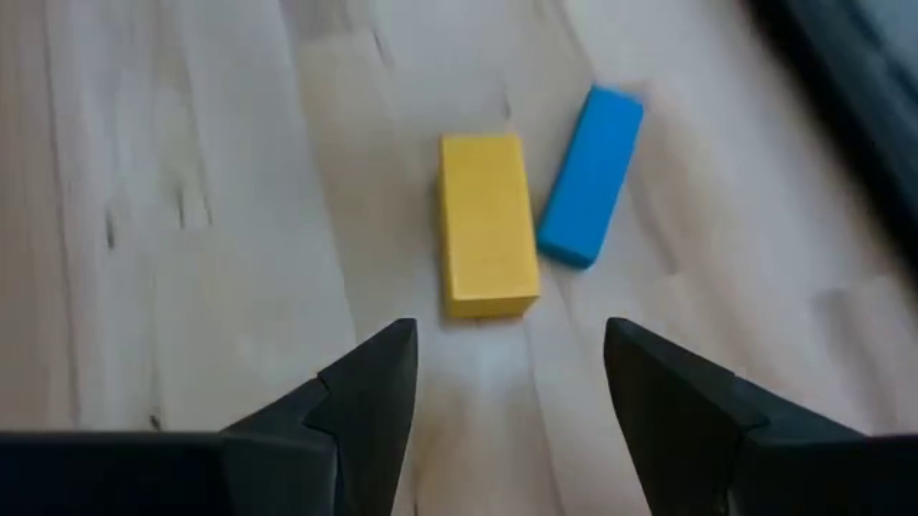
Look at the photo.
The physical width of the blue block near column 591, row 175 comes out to 2.5 cm.
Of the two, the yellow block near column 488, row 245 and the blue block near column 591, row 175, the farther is the blue block.
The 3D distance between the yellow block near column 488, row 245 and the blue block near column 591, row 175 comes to 5.8 cm.
